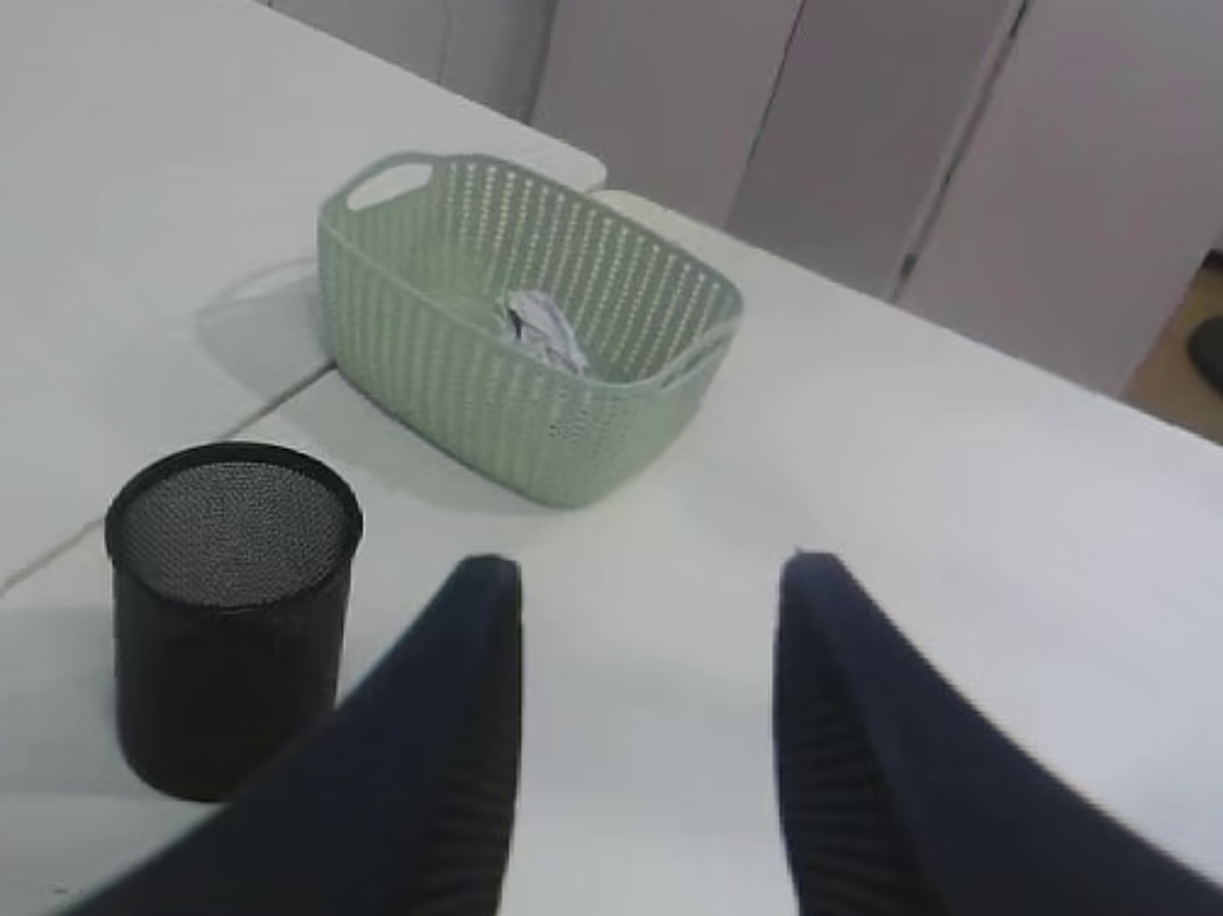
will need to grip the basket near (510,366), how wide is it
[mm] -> 216 millimeters
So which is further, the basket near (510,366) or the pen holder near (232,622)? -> the basket
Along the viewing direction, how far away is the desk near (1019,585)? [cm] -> 63.5 centimeters
